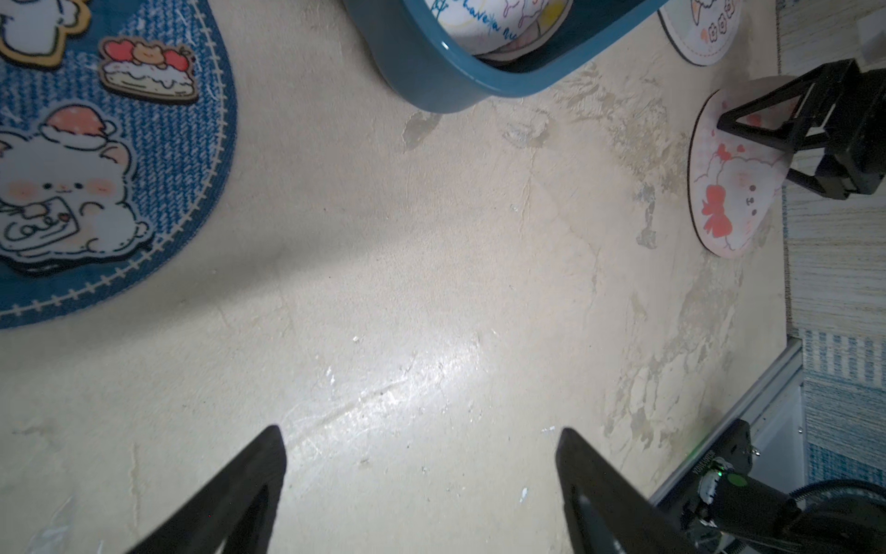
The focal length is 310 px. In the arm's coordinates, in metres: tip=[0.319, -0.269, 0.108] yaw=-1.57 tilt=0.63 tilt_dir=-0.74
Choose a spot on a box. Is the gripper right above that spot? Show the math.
Box: at (431, 71)
Spot straight below the gripper: (365, 364)
Error right in the image ≈ 0.015 m
Error up in the image ≈ 0.127 m
Image right, in the arm's axes = (cos(yaw), sin(yaw)) = (cos(-1.57), sin(-1.57)) = (0.001, -1.000)
Image up, in the arm's axes = (-sin(yaw), cos(yaw)) = (1.000, 0.001)
Move = error right · image right + error up · image up = 0.015 · (0.001, -1.000) + 0.127 · (1.000, 0.001) = (0.127, -0.015) m
Goal = tip + move = (0.319, -0.269) + (0.127, -0.015) = (0.446, -0.284) m
Distance to move = √(0.127² + (-0.015)²) = 0.128 m
Lined up (within 0.02 m)? 0.128 ≥ 0.02, so no
